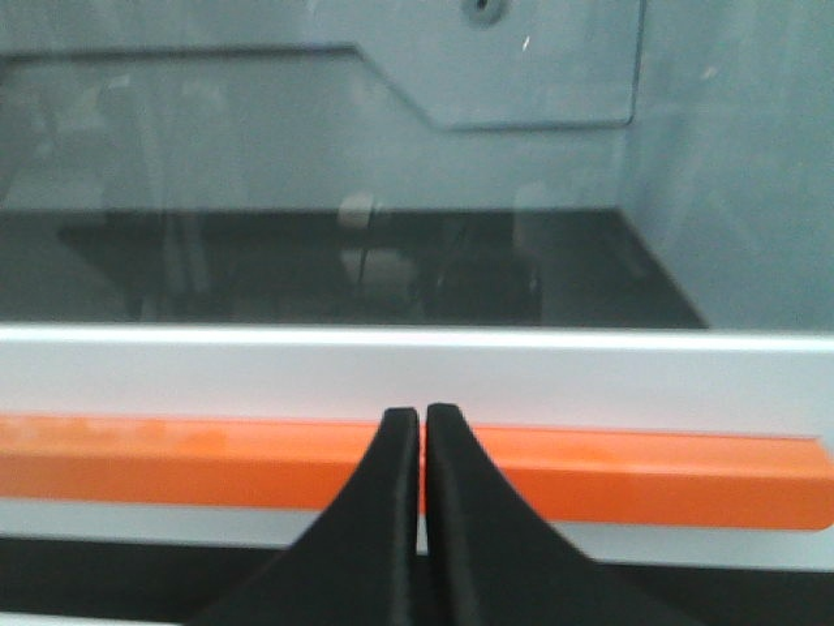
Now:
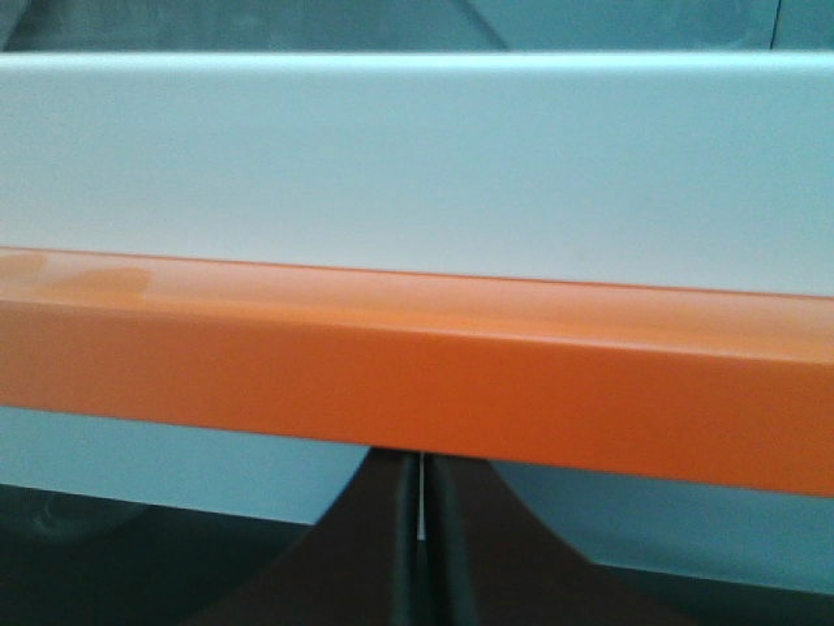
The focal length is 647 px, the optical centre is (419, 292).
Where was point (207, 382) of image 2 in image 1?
[262, 463]
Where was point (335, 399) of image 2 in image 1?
[321, 467]
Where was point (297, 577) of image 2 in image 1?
on the gripper
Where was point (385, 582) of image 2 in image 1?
on the gripper
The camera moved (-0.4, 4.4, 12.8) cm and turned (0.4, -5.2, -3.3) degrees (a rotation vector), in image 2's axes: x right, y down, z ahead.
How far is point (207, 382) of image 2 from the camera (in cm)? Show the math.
Same point in image 1: (262, 463)
Lens distortion: small
With the camera's turn undone = (262, 463) rotated by (-0.4, 5.2, 3.3) degrees = (313, 457)
Shift in x = 313 - 207 = 106 px
Pixels from centre = 313 - 419 = -106 px
Depth = (focal length * move right - pixels from centre * move ahead) / shift = (647 * (-0.4) - (-106) * 12.8) / 106 = (-258.8 - (-1356.8)) / 106 = 1098 / 106 = 10.4 cm
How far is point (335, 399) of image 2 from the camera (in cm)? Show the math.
Same point in image 1: (321, 467)
Lens distortion: small
With the camera's turn undone = (321, 467) rotated by (-0.4, 5.2, 3.3) degrees = (370, 466)
Shift in y = 466 - 399 = 67 px
Pixels from centre = 466 - 292 = 174 px
Depth = (focal length * move down - pixels from centre * move ahead) / shift = (647 * 4.4 - 174 * 12.8) / 67 = (2846.8 - 2227.2) / 67 = 619.6 / 67 = 9.2 cm
